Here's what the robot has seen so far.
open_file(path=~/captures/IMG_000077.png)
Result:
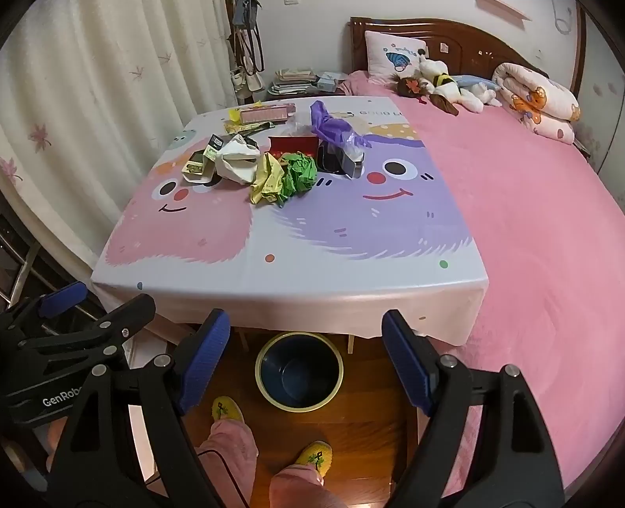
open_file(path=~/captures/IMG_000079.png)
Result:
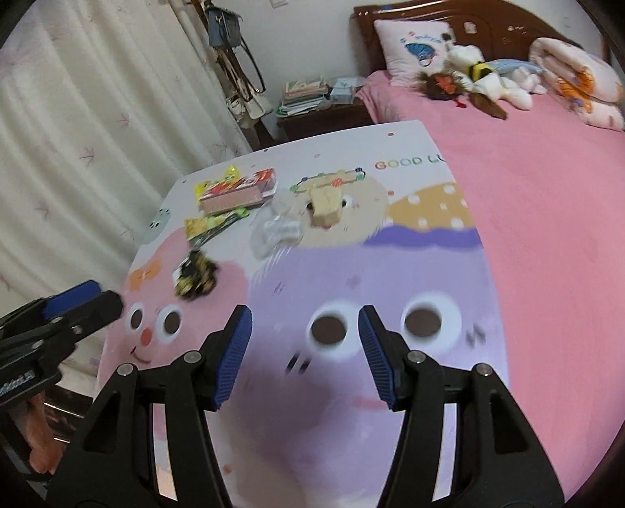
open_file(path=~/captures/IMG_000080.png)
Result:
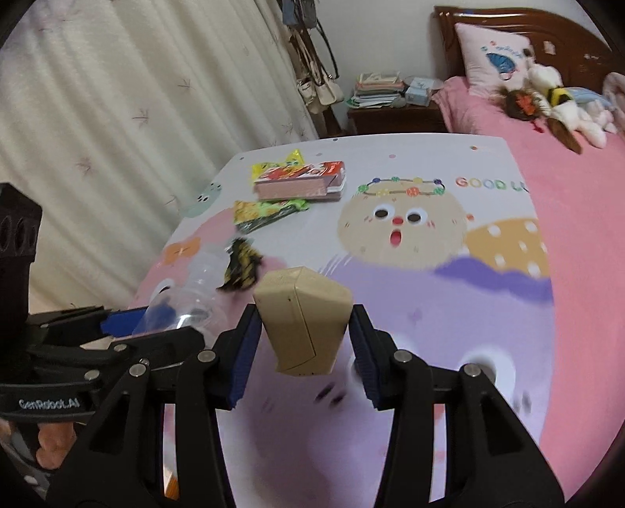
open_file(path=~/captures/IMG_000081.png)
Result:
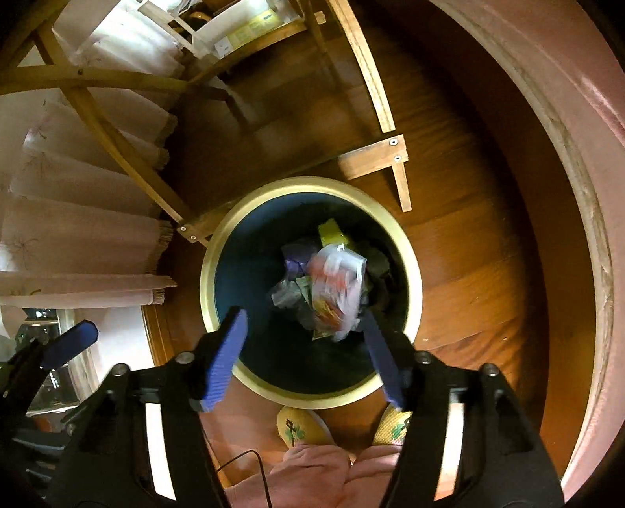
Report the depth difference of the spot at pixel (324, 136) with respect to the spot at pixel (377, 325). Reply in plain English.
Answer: Roughly 0.421 m farther from the camera.
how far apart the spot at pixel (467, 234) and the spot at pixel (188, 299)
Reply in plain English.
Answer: Estimated: 0.686 m.
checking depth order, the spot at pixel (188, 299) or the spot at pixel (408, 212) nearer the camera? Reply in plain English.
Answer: Closer: the spot at pixel (408, 212)
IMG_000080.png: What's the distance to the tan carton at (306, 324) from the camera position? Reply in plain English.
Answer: Maybe 0.119 m.
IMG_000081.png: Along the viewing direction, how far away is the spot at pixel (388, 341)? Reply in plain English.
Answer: It's about 0.083 m away.
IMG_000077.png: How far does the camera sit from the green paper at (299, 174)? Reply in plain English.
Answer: That's 0.371 m.
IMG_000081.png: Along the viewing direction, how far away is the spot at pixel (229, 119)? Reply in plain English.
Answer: Depth: 0.608 m.
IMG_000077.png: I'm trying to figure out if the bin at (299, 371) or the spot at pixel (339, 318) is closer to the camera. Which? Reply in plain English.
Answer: The spot at pixel (339, 318) is the nearer one.
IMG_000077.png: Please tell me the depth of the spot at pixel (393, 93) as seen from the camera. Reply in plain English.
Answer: Approximately 1.031 m.
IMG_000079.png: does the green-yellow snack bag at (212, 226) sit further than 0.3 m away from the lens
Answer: Yes.
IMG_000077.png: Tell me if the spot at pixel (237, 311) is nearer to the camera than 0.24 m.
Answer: No.
